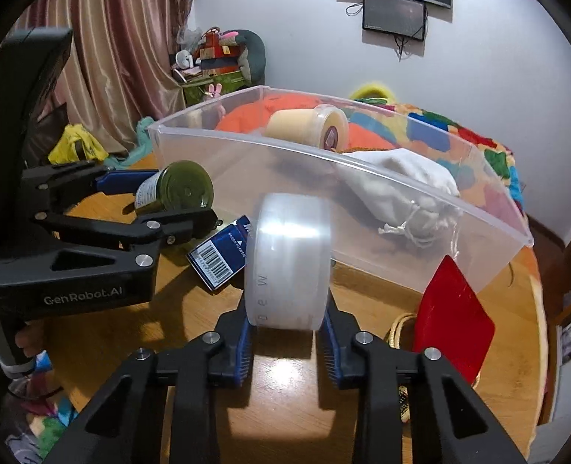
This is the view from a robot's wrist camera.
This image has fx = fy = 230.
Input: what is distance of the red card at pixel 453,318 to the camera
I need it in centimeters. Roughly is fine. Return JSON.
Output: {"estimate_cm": 9}
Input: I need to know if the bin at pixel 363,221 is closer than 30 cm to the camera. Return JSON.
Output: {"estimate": true}
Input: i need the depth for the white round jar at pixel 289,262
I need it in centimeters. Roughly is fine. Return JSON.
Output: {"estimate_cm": 8}
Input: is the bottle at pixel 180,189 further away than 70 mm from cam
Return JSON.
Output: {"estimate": true}
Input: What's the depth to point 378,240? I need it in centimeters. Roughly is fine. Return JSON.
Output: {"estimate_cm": 13}
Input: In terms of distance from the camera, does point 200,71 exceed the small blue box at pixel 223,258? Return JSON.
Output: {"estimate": true}
